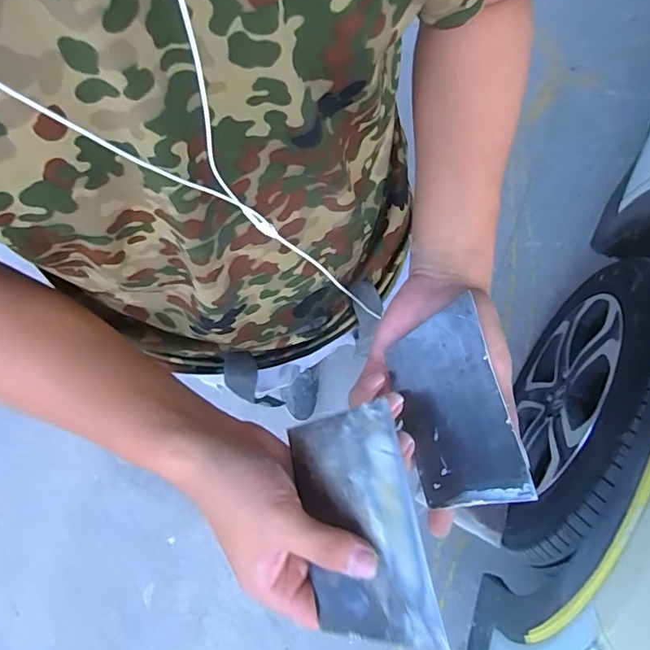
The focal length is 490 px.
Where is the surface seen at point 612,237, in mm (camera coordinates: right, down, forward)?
(653, -200, 1078)

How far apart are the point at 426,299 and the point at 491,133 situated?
130 mm

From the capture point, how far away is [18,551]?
1292mm

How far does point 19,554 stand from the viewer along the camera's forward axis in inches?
50.81

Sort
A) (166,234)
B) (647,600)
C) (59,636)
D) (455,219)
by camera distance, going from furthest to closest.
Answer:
(59,636), (647,600), (455,219), (166,234)

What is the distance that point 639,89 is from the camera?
142.2 centimetres

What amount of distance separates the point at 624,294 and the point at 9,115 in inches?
37.69

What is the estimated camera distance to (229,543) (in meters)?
0.300

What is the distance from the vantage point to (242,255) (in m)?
0.323

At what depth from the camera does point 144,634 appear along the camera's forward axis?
1.241 meters

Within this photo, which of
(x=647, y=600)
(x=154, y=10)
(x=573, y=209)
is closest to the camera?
(x=154, y=10)

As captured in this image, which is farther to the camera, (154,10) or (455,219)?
(455,219)

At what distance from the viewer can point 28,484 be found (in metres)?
1.323

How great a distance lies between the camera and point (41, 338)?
0.345 metres

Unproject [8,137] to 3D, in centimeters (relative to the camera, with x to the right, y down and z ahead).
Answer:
(-12.2, -7.3, 19.7)

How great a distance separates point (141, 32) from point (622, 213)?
44.87 inches

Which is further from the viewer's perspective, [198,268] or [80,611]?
[80,611]

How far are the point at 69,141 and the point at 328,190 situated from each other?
0.148 meters

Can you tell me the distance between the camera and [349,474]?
31.0 cm

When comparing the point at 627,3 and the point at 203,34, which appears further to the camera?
the point at 627,3

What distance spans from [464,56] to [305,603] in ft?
1.239

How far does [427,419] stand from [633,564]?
415 millimetres

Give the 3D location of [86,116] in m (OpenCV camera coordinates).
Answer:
(-0.097, -0.085, 0.205)
